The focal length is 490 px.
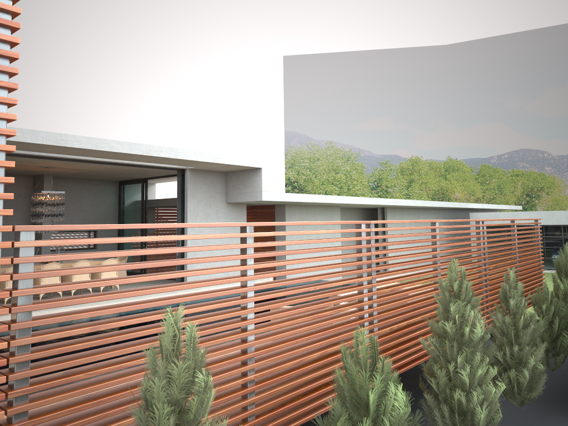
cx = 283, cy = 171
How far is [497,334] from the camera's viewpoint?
6.31 m

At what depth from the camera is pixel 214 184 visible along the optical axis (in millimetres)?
14367

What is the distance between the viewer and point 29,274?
265 cm

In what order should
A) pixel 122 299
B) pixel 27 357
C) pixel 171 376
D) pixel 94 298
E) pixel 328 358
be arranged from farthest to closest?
pixel 122 299 → pixel 328 358 → pixel 94 298 → pixel 27 357 → pixel 171 376

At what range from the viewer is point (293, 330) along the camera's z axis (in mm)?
4281

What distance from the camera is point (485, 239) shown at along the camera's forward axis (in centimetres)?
817

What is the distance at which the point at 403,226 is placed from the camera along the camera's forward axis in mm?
23093

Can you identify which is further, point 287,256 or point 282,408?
point 287,256

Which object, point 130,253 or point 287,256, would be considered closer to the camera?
point 130,253

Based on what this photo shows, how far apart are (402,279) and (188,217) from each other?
8733 millimetres

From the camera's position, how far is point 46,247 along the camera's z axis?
47.7ft

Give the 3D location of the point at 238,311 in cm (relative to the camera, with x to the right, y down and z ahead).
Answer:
(-35, 108, 380)

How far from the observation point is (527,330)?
6.22 metres

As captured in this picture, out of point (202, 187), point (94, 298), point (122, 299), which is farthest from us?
point (202, 187)

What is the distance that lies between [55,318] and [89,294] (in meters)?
0.29

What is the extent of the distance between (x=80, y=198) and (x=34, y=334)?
1455cm

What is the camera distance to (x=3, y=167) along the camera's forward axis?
2621mm

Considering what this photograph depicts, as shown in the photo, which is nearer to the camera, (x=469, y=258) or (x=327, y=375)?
(x=327, y=375)

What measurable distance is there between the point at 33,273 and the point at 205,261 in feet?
3.97

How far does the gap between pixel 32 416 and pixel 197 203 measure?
11.2 meters

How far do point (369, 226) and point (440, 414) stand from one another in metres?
1.99

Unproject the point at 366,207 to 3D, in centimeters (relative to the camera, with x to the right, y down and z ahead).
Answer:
(377, 164, 2245)

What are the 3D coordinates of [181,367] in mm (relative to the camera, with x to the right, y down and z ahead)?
(-474, 906, 2270)
